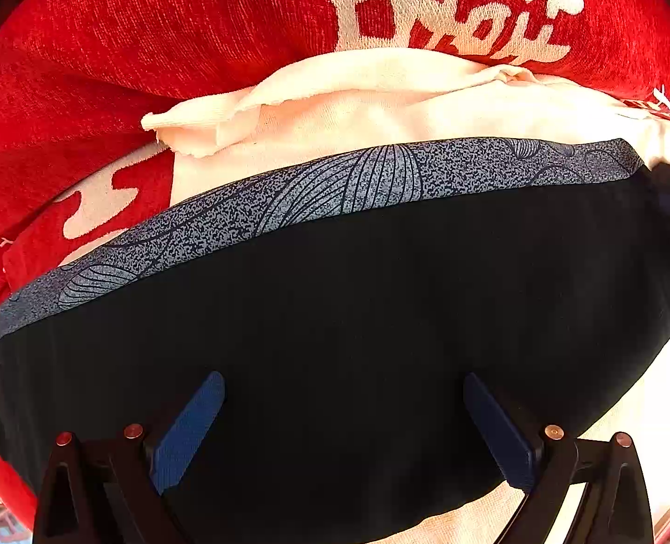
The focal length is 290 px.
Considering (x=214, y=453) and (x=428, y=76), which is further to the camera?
(x=428, y=76)

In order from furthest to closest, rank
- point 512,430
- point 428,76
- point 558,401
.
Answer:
point 428,76 > point 558,401 > point 512,430

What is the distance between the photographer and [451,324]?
4.59 inches

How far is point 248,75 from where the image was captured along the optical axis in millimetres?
143

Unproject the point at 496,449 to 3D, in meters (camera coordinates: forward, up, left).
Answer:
(0.074, -0.061, -0.055)

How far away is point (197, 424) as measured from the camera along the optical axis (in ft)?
0.280

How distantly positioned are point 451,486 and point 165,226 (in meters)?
0.188

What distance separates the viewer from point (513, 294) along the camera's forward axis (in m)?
0.119

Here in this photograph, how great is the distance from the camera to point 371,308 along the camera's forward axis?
0.120 metres

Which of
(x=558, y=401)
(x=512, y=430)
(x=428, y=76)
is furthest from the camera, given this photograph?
(x=428, y=76)

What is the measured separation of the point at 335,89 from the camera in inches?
5.70

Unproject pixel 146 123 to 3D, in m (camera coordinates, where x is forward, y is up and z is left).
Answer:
(0.130, 0.091, 0.114)

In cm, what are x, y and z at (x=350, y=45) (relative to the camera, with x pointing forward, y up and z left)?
(13.0, 13.3, -0.8)

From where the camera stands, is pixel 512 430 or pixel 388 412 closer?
pixel 512 430

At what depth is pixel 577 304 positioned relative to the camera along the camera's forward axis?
11.3cm

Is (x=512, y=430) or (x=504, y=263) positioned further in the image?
(x=504, y=263)

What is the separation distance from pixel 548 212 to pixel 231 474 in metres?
0.213

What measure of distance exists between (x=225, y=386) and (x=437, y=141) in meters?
0.159

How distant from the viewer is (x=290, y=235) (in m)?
0.129

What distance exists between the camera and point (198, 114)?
0.472ft

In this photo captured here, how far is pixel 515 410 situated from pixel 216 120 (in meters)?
0.206

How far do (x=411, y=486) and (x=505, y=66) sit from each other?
0.921 ft

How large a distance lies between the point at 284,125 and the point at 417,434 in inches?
7.05
